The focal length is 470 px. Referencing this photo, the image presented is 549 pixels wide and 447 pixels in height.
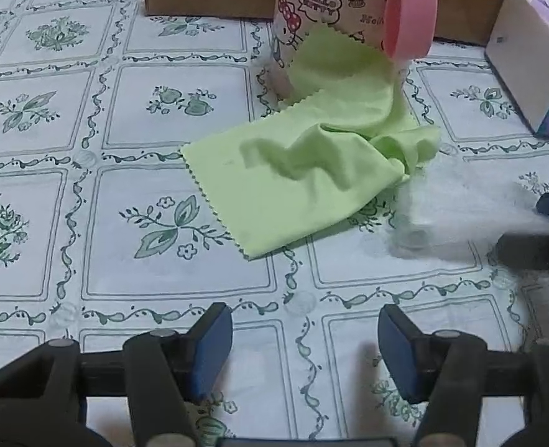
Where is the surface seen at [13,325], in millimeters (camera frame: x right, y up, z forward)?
(-114, -45, 175)

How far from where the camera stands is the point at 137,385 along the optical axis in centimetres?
7.9

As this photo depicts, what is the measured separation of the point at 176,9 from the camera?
0.306 m

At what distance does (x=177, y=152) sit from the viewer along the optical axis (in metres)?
0.235

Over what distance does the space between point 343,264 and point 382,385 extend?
0.187 feet

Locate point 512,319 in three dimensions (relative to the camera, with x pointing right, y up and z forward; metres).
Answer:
(0.109, -0.046, 0.192)

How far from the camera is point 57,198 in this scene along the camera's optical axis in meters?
0.213

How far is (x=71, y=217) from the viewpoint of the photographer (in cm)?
20.8

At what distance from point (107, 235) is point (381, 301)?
0.126 metres

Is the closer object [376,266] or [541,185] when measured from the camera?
[376,266]

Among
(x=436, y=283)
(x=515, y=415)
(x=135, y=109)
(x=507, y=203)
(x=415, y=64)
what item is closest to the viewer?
(x=515, y=415)

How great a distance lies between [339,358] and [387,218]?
0.075 m

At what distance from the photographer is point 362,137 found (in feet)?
0.712

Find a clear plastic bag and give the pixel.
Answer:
[450, 211]

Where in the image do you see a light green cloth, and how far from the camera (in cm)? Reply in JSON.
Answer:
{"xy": [312, 174], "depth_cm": 21.9}

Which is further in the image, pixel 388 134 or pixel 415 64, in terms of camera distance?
pixel 415 64

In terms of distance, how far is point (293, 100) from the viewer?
0.847 ft

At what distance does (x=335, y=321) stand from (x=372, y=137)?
89mm

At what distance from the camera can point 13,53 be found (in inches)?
11.00
